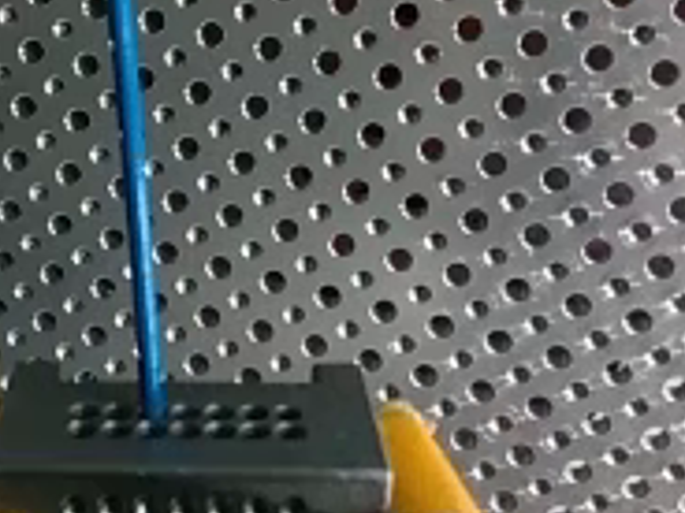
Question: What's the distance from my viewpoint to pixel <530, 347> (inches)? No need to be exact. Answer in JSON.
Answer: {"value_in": 16}

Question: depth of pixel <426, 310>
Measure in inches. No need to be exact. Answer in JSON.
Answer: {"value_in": 16}

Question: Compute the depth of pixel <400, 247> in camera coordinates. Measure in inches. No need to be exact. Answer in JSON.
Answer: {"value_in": 15}

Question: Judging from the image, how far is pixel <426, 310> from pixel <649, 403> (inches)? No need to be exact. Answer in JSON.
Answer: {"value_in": 3}

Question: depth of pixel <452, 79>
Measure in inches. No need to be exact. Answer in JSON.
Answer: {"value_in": 15}

